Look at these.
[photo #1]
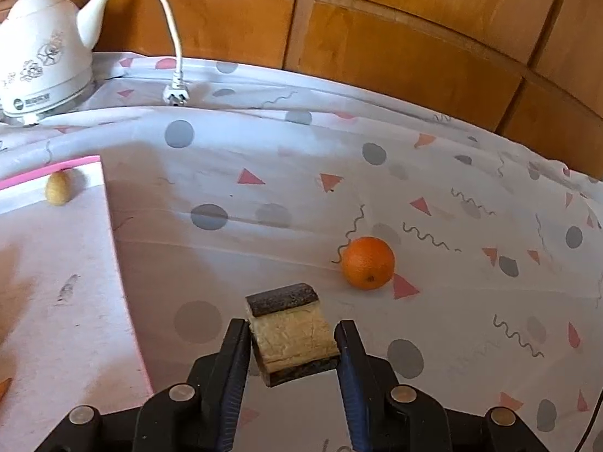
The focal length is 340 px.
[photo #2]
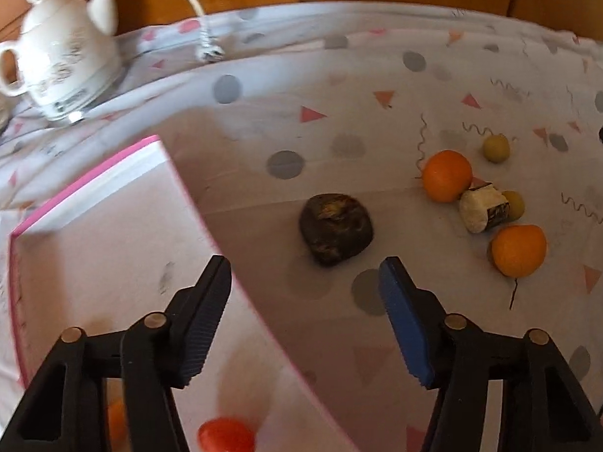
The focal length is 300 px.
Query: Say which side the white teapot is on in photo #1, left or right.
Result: left
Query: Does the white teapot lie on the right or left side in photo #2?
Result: left
